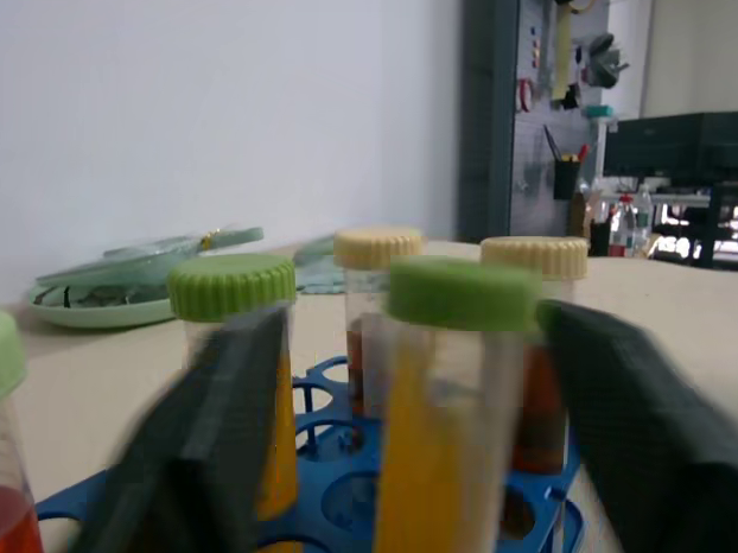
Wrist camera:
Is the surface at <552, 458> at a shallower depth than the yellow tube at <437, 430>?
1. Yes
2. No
2

